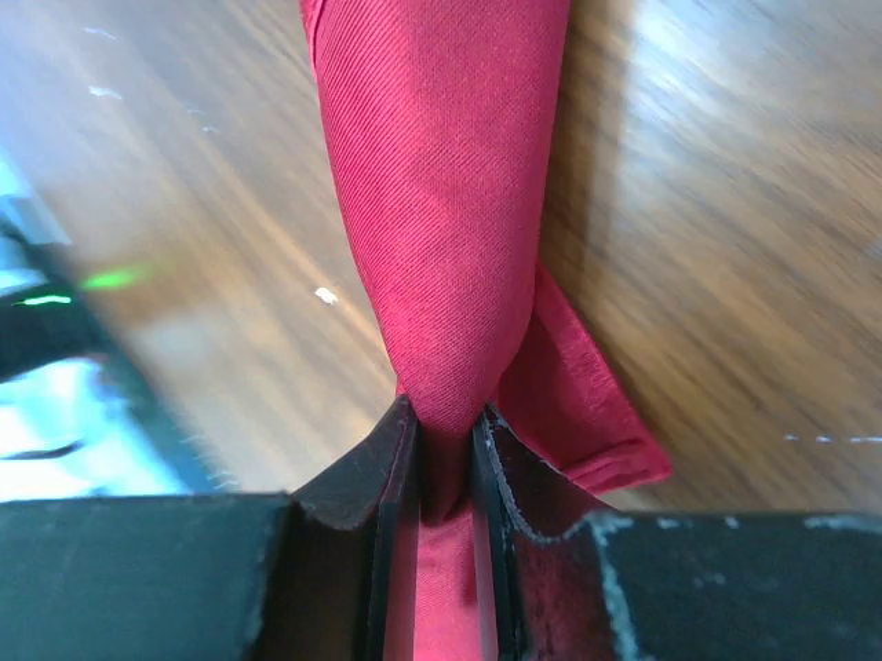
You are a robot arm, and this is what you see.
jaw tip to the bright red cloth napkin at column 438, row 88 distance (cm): 8.4
